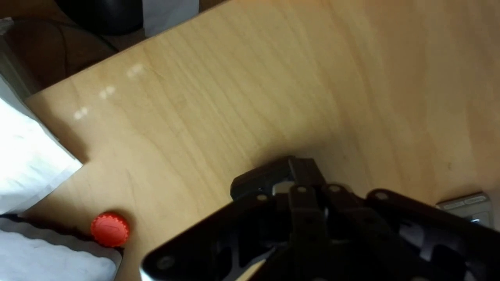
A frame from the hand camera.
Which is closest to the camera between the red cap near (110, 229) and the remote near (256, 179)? remote
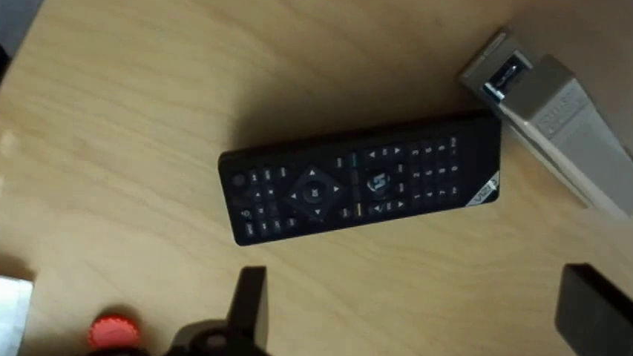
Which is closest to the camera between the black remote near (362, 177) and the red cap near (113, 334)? black remote
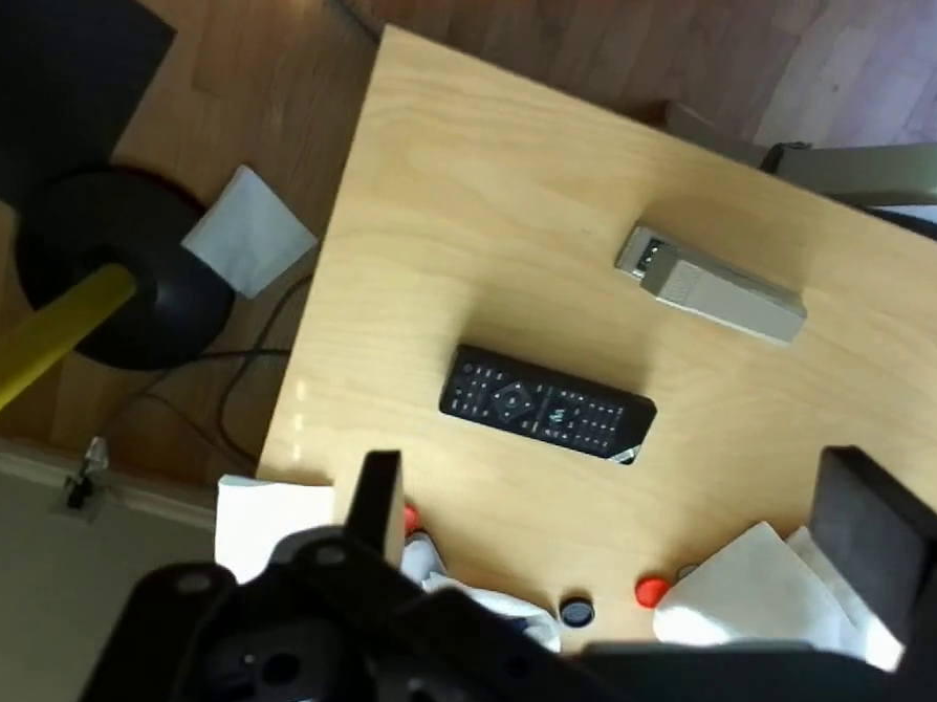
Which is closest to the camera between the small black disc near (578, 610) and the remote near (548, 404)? remote
